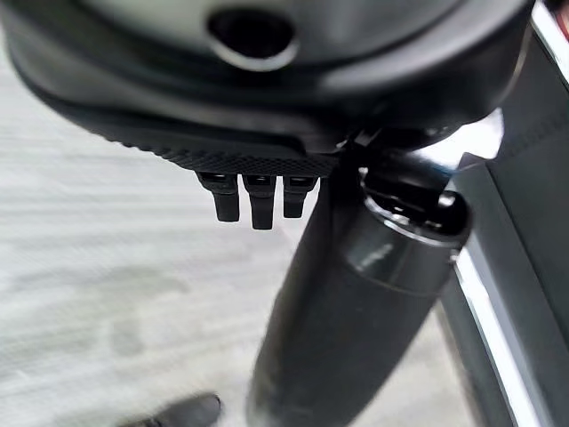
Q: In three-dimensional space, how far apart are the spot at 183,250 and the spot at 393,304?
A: 25.5 inches.
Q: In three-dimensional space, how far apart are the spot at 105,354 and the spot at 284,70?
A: 27.0 inches.
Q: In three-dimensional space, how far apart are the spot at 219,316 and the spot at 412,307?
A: 24.3 inches.
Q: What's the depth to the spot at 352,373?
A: 3.1 inches.
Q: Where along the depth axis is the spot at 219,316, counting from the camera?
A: 24.4 inches.
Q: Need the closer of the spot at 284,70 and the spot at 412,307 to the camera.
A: The spot at 284,70.
